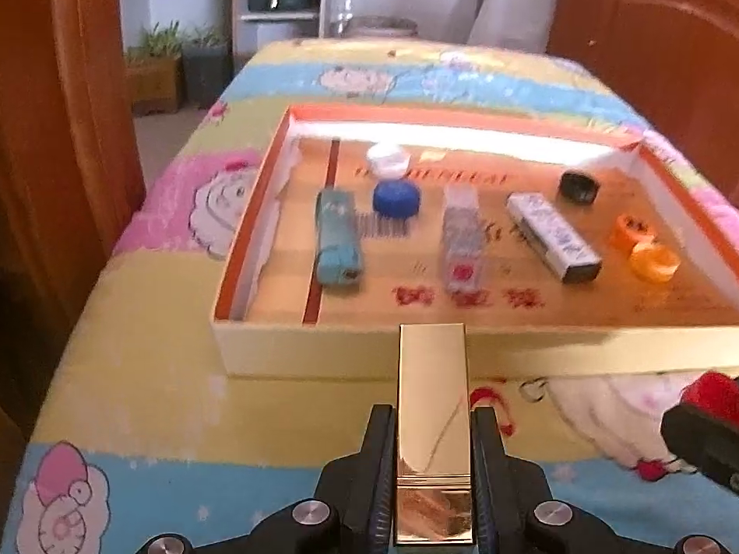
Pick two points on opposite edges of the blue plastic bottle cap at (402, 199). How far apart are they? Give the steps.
Actual span ≈ 2.9 cm
Endpoints: (372, 199), (420, 199)
Span in the image = 420 − 372 = 48 px
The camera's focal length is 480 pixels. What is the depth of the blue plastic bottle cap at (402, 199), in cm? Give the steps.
Distance from the camera = focal length × actual span / span in the image = 480 × 2.9 / 48 = 29.0 cm
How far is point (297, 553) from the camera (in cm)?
6.6
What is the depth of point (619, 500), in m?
0.17
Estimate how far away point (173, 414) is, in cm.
17.4
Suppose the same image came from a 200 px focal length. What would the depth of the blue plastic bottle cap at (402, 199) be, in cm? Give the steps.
Distance from the camera = focal length × actual span / span in the image = 200 × 2.9 / 48 = 12.1 cm
